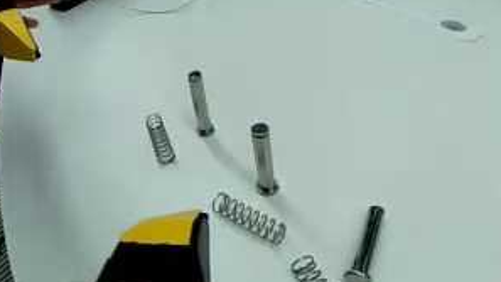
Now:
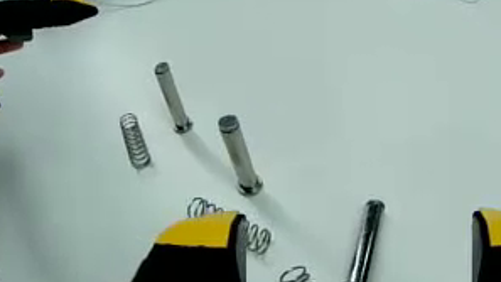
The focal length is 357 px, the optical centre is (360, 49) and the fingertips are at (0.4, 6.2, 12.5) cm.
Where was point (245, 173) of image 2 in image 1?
[266, 175]
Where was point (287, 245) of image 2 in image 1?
[298, 239]
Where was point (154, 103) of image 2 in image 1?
[179, 107]
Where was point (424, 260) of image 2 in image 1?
[416, 259]
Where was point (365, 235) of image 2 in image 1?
[367, 234]
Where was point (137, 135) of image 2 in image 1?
[162, 134]
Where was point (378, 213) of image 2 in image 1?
[378, 217]
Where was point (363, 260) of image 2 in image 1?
[365, 255]
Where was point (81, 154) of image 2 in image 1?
[106, 146]
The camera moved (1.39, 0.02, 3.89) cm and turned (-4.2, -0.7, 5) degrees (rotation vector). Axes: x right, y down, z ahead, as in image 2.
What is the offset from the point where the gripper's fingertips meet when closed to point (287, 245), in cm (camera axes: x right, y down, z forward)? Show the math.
Match in image 1: (298, 239)
Lens distortion: too large to triangulate
Depth by eye ≈ 17.4 cm
Right of the camera ≈ -4.0 cm
Down from the camera ≈ 10.9 cm
From the fingertips = (right, down, depth) - fingertips = (-4.0, 10.9, 17.4) - (0.4, 6.2, 12.5) = (-4.4, 4.7, 4.9) cm
Between the fingers? no
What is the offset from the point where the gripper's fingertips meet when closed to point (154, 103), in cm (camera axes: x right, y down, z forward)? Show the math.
Match in image 1: (179, 107)
Lens distortion: too large to triangulate
Depth by eye ≈ 27.3 cm
Right of the camera ≈ -18.1 cm
Down from the camera ≈ 4.7 cm
From the fingertips = (right, down, depth) - fingertips = (-18.1, 4.7, 27.3) - (0.4, 6.2, 12.5) = (-18.5, -1.5, 14.8) cm
Between the fingers? no
